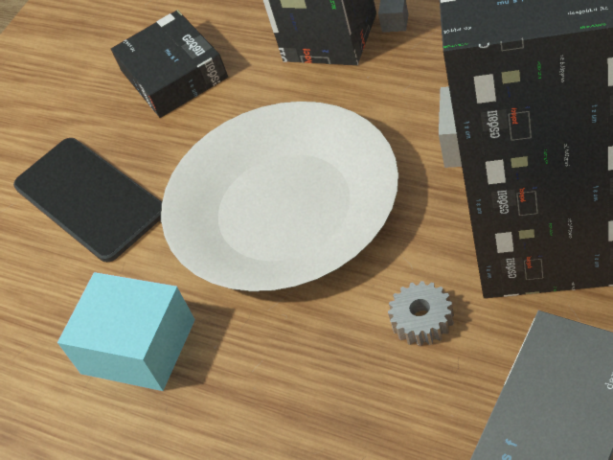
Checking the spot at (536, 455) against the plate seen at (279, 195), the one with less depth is the spot at (536, 455).
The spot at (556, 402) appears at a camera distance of 0.618 metres.
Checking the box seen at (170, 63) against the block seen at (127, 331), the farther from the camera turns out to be the box.
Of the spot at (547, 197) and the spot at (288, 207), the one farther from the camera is the spot at (288, 207).
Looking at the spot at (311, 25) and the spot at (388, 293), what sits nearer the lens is the spot at (388, 293).
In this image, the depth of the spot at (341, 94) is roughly 0.935 metres.
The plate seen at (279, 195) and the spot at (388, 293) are 0.134 metres apart.
